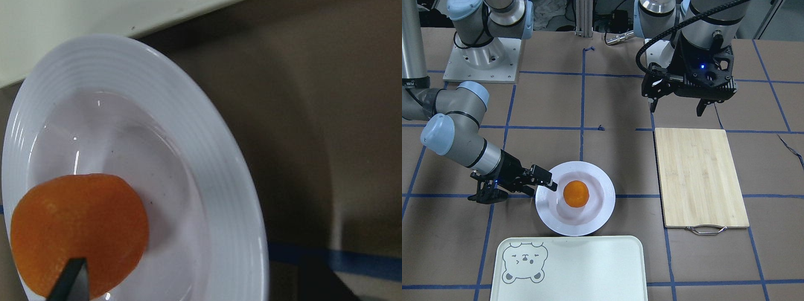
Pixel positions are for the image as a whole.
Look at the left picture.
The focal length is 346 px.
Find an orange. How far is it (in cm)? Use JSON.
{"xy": [79, 232], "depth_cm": 16.9}
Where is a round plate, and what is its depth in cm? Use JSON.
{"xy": [223, 184], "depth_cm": 14.9}
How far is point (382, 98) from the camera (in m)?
0.135
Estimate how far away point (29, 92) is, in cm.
24.0
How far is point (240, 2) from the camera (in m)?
0.170
